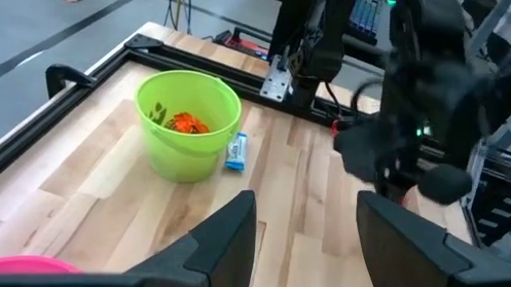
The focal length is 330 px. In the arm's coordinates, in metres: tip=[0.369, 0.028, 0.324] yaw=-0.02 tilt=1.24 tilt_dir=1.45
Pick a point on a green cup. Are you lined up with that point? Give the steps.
Green cup: pixel (188, 122)
Where the gripper would land if lowered vertically: below the image
Error right in the image ~ -0.084 m
Error up in the image ~ 0.343 m
Image right, in the arm's axes = (cos(yaw), sin(yaw)) = (cos(-0.02), sin(-0.02)) = (1.000, -0.020)
Image up, in the arm's axes = (-sin(yaw), cos(yaw)) = (0.020, 1.000)
Move = error right * image right + error up * image up = -0.084 * (1.000, -0.020) + 0.343 * (0.020, 1.000) = (-0.077, 0.345) m
Goal = tip + move = (0.369, 0.028) + (-0.077, 0.345) = (0.292, 0.373) m
Length of the move = sqrt((-0.077)**2 + 0.345**2) = 0.353 m
Lined up (within 0.02 m)? 0.353 >= 0.02, so no
